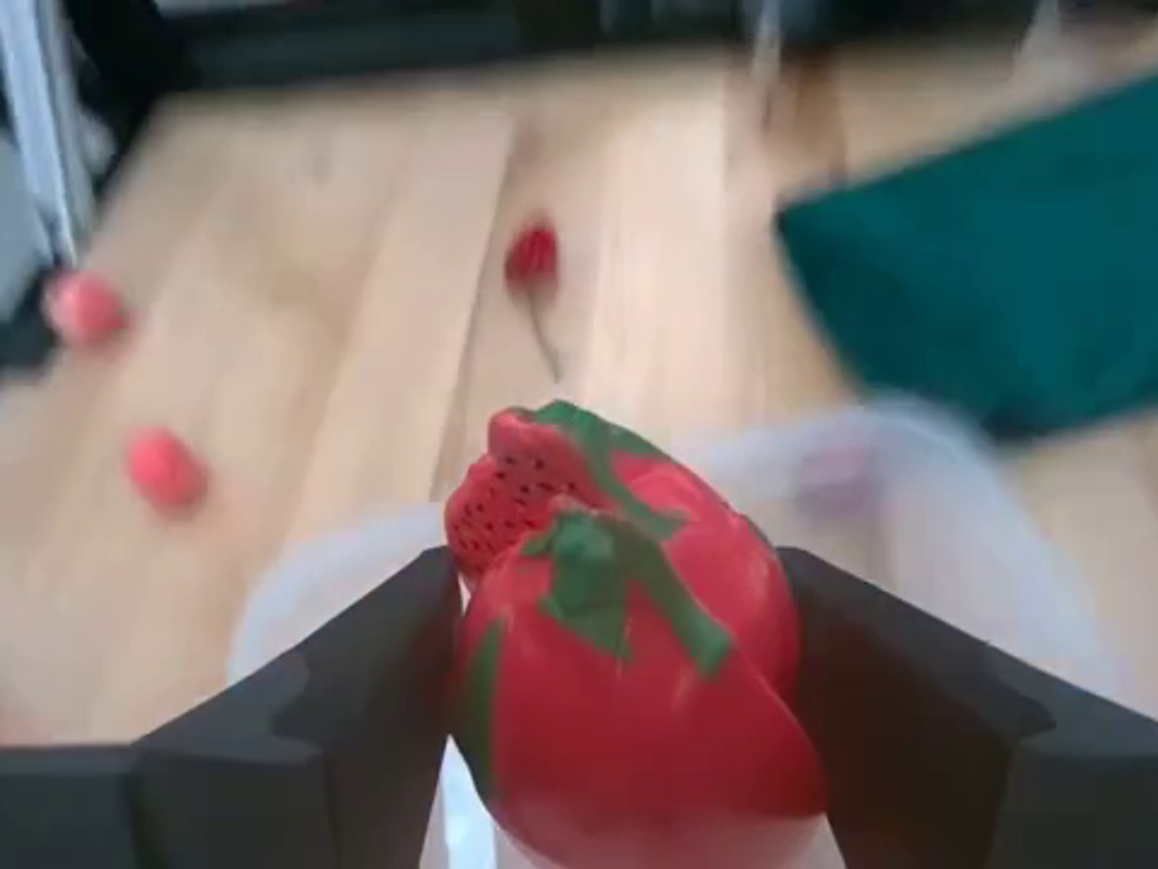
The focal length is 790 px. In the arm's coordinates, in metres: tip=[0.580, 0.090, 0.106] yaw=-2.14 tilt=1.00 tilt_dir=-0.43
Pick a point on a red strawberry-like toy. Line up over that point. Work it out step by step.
Red strawberry-like toy: pixel (616, 631)
Spot straight below the gripper: (624, 575)
Offset right in the image: about 0.001 m
Offset up in the image: about -0.017 m
Image right, in the arm's axes = (cos(yaw), sin(yaw)) = (cos(-2.14), sin(-2.14)) = (-0.539, -0.842)
Image up, in the arm's axes = (-sin(yaw), cos(yaw)) = (0.842, -0.539)
Move = offset right * image right + offset up * image up = 0.001 * (-0.539, -0.842) + (-0.017) * (0.842, -0.539) = (-0.015, 0.008) m
Goal = tip + move = (0.580, 0.090) + (-0.015, 0.008) = (0.565, 0.098) m
Length of the move = sqrt((-0.015)^2 + 0.008^2) = 0.017 m
Lined up to begin with (within 0.02 m)? 0.017 < 0.02, so yes
